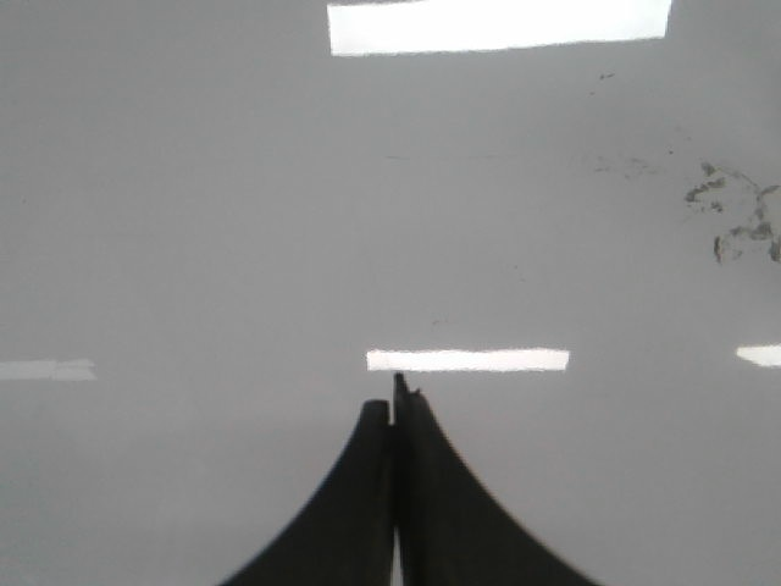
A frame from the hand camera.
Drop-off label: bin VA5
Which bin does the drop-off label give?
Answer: The label gives bin VA5.
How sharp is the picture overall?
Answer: The picture looks soft and a little blurry, with low contrast across most of it.
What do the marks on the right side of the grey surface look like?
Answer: They are irregular, dark, blotchy patches, like smudges or flaking.
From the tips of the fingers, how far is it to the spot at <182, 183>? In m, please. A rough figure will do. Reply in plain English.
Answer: Straight-line range from the fingertips to the spot at <182, 183>: 0.28 m.
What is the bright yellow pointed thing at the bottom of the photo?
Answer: It's black, not yellow, and is probably the gripper.
